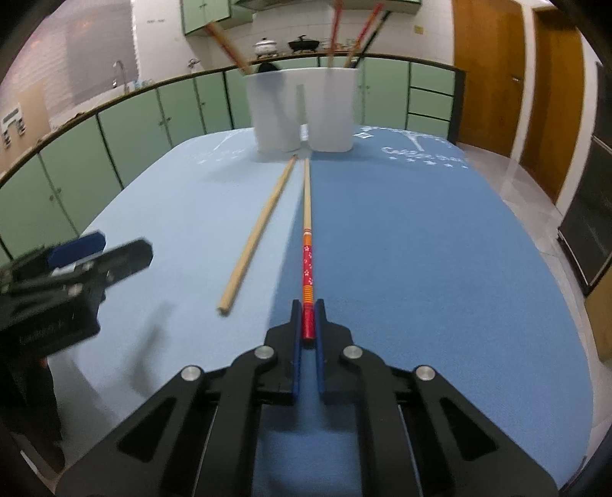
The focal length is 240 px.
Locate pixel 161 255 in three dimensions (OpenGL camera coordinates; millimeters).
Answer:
(-128, -5, -177)

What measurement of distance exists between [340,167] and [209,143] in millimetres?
282

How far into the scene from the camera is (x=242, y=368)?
6.9 cm

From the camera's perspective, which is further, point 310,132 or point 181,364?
point 310,132

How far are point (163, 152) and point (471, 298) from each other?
183.2 centimetres

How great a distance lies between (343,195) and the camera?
223mm

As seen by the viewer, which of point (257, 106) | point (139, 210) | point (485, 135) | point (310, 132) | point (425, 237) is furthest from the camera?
point (485, 135)

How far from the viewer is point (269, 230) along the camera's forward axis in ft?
0.623

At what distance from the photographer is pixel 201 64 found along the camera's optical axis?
1864mm

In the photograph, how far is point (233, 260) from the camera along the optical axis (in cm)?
16.8

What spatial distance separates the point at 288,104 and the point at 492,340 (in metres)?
0.329

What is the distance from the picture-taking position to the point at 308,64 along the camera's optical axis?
4.901 feet

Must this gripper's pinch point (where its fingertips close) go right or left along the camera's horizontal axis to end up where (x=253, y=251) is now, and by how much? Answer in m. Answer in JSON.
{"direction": "left", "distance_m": 0.042}

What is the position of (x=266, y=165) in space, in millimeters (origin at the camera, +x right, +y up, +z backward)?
(-54, 111, -289)

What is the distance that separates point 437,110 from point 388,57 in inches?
23.01

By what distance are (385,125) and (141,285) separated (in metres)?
2.063

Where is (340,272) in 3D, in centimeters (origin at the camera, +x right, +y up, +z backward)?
(2.2, -1.5, -15.4)

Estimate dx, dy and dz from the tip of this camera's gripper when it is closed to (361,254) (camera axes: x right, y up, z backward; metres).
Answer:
(0.037, 0.033, -0.036)

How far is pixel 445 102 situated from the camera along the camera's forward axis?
1364 mm

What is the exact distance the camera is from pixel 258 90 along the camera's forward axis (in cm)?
25.0

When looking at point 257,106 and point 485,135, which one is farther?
point 485,135

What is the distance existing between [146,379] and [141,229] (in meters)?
0.172

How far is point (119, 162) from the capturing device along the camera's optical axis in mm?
1038

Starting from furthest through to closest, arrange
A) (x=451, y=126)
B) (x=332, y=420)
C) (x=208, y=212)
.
(x=451, y=126), (x=208, y=212), (x=332, y=420)

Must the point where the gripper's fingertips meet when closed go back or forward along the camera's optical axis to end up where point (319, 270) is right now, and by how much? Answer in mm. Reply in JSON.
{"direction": "forward", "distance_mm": 27}

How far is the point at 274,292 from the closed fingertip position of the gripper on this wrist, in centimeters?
2.9

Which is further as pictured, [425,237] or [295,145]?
[295,145]
